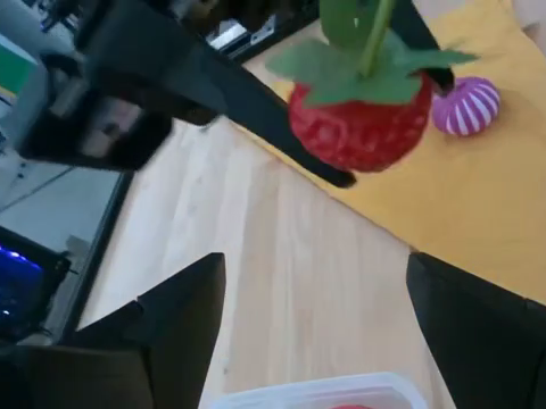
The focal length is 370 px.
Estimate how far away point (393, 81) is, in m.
0.075
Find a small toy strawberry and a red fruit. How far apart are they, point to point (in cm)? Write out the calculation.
Small toy strawberry: at (360, 101), depth: about 7.7 cm
Red fruit: at (357, 134), depth: about 8.0 cm
Offset in the image plane: about 0.6 cm
Depth offset = 8.0 - 7.7 = 0.3 cm
Distance = sqrt(offset in the image plane^2 + depth offset^2) = sqrt(0.6^2 + 0.3^2) = 0.7 cm
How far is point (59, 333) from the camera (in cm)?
51.8
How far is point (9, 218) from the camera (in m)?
3.755
